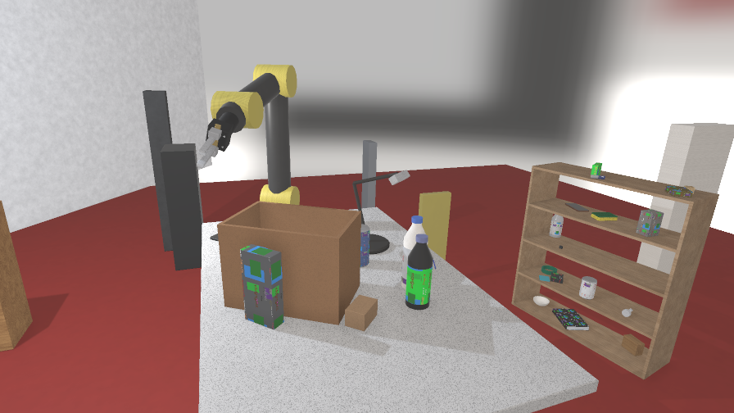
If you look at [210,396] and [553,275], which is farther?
[553,275]

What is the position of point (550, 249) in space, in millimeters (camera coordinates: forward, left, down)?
(2360, -1060, 249)

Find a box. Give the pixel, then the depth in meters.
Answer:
(360, 312), 0.935 meters

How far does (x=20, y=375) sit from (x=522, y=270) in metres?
2.738

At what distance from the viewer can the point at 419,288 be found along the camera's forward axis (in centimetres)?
101.5

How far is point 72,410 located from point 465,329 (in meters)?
1.779

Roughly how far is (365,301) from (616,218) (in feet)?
5.860

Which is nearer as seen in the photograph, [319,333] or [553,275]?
[319,333]

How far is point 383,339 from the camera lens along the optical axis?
0.913 m

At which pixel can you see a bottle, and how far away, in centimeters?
(419, 274), 100.4 centimeters

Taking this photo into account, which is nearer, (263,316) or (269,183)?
(263,316)

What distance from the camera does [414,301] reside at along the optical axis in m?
1.029

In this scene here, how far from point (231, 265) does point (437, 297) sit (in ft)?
1.771

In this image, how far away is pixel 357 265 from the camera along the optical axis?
109.6cm

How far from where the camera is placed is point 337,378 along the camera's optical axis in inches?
31.24

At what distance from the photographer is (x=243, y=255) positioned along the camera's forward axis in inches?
36.20

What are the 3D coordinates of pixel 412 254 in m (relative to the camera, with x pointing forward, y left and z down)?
(1.008, -0.112, 0.119)

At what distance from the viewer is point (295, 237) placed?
92.0 cm

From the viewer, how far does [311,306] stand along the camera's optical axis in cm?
96.4
